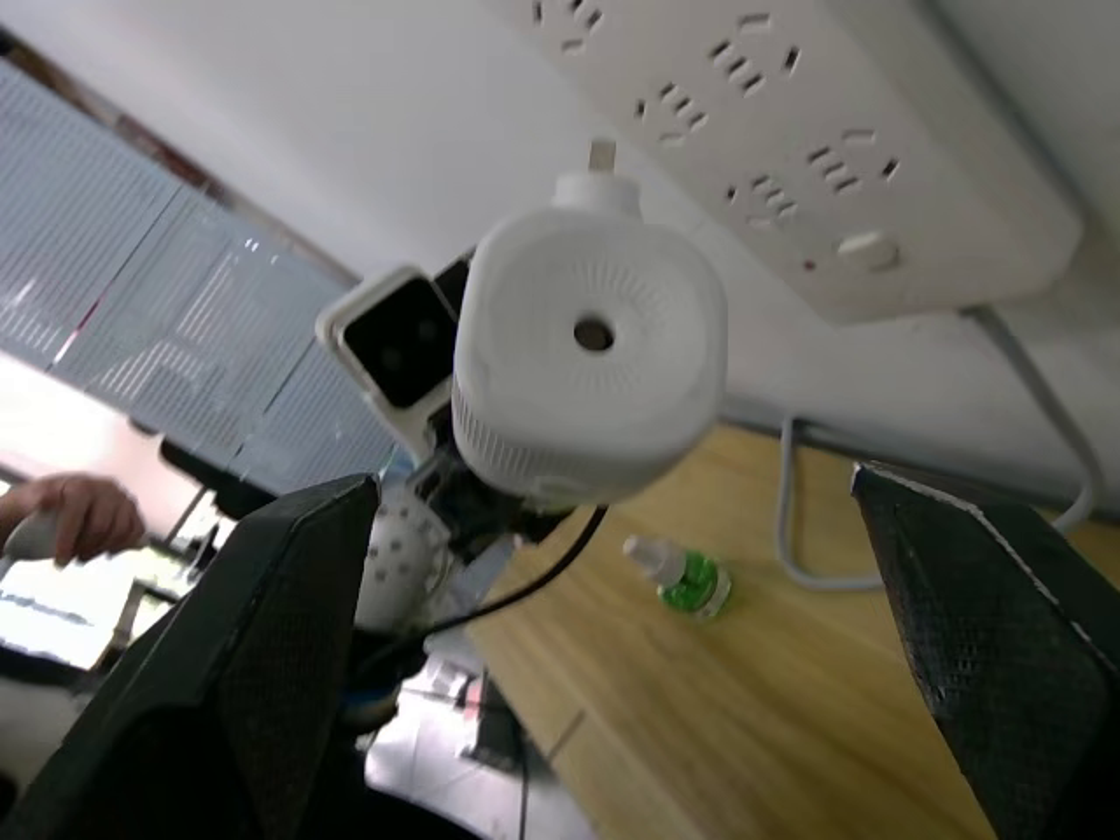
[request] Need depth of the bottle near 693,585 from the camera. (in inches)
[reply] Its depth is about 18.2 inches.
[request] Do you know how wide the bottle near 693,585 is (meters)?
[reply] Around 0.038 meters across.
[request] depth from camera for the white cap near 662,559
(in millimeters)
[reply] Its depth is about 451 millimeters.
